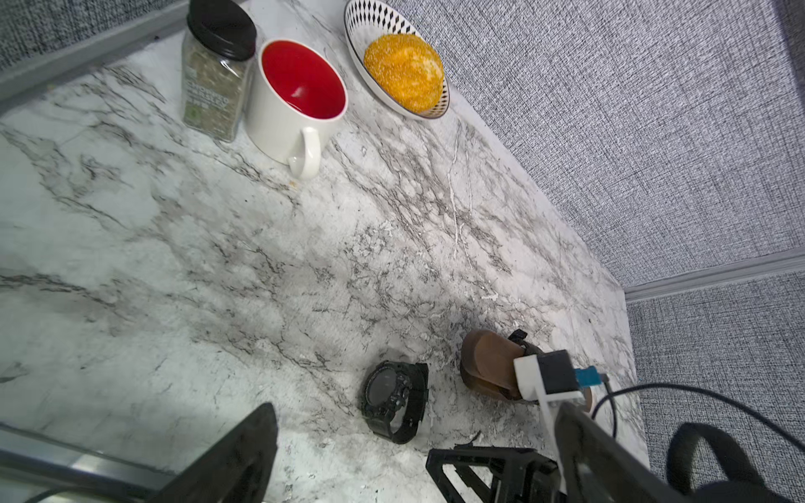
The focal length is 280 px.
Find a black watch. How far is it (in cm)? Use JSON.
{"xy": [395, 385], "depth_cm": 26.4}
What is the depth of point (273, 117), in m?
0.26
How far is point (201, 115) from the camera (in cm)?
25.1
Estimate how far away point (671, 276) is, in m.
0.86
